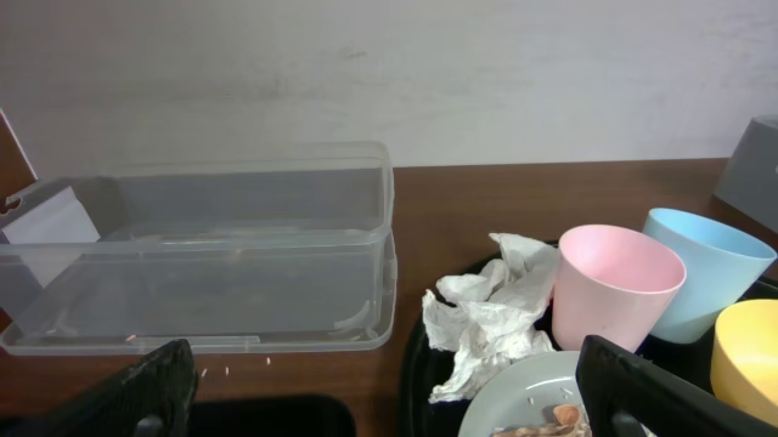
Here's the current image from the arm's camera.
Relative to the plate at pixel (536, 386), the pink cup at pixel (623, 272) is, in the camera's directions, 7.7cm right, 7.3cm up and 3.1cm forward.
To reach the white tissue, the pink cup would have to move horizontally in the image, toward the left.
